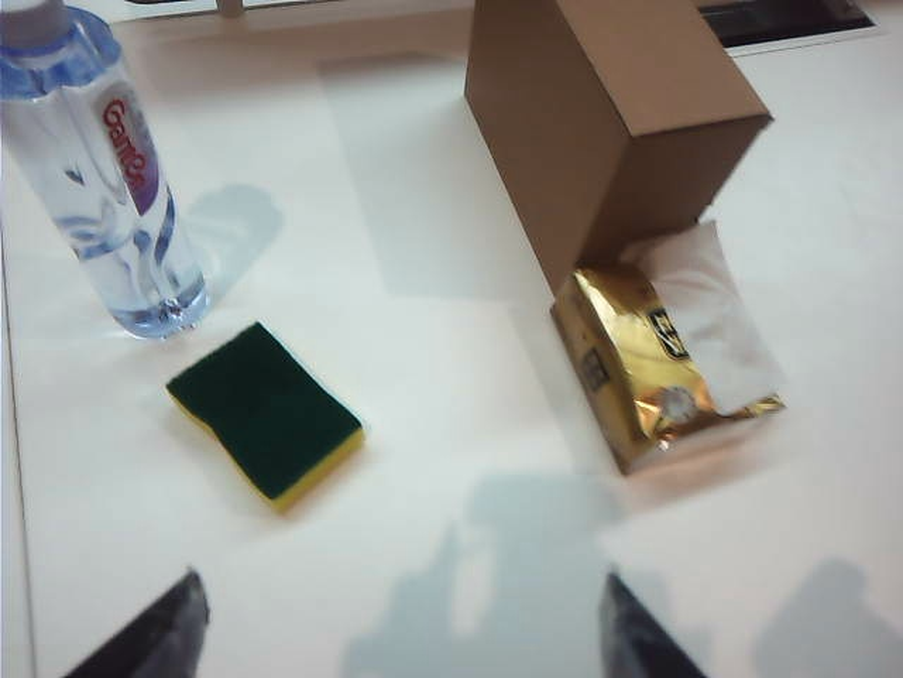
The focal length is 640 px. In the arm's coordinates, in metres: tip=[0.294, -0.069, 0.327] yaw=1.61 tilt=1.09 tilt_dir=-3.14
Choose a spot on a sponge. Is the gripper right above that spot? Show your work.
Sponge: pixel (267, 413)
Spot straight below the gripper: below the image
Error right in the image ≈ -0.092 m
Error up in the image ≈ 0.156 m
Image right, in the arm's axes = (cos(yaw), sin(yaw)) = (cos(1.61), sin(1.61)) = (-0.039, 0.999)
Image up, in the arm's axes = (-sin(yaw), cos(yaw)) = (-0.999, -0.039)
Move = error right · image right + error up · image up = -0.092 · (-0.039, 0.999) + 0.156 · (-0.999, -0.039) = (-0.152, -0.098) m
Goal = tip + move = (0.294, -0.069) + (-0.152, -0.098) = (0.142, -0.167) m
Length of the move = √((-0.152)² + (-0.098)²) = 0.181 m
Lined up (within 0.02 m)? 0.181 ≥ 0.02, so no
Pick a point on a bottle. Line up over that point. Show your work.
Bottle: pixel (102, 170)
Spot straight below the gripper: below the image
Error right in the image ≈ -0.156 m
Error up in the image ≈ 0.211 m
Image right, in the arm's axes = (cos(yaw), sin(yaw)) = (cos(1.61), sin(1.61)) = (-0.039, 0.999)
Image up, in the arm's axes = (-sin(yaw), cos(yaw)) = (-0.999, -0.039)
Move = error right · image right + error up · image up = -0.156 · (-0.039, 0.999) + 0.211 · (-0.999, -0.039) = (-0.205, -0.164) m
Goal = tip + move = (0.294, -0.069) + (-0.205, -0.164) = (0.089, -0.233) m
Length of the move = √((-0.205)² + (-0.164)²) = 0.263 m
Lined up before the move (within 0.02 m)? 0.263 ≥ 0.02, so no
